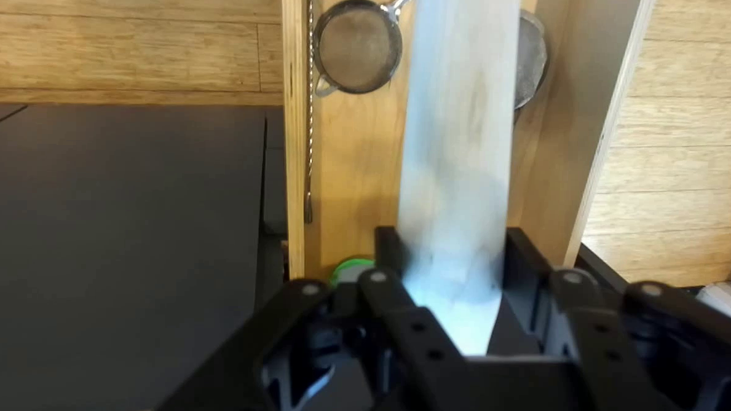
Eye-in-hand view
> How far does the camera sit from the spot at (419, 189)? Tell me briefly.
In camera coordinates, the spot at (419, 189) has a depth of 14 centimeters.
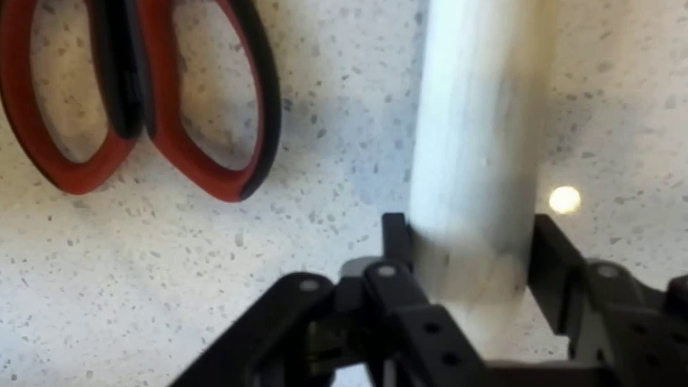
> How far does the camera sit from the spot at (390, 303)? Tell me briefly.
In camera coordinates, the spot at (390, 303) has a depth of 11 centimeters.
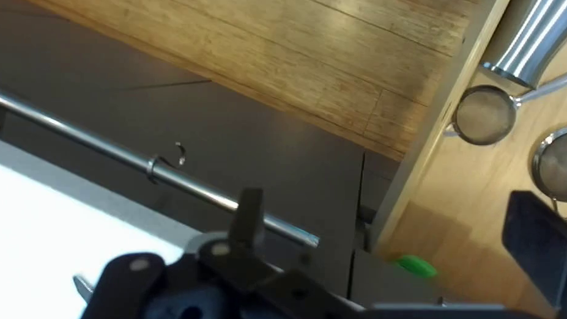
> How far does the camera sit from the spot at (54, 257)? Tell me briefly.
In camera coordinates, the spot at (54, 257) has a depth of 35 centimeters.
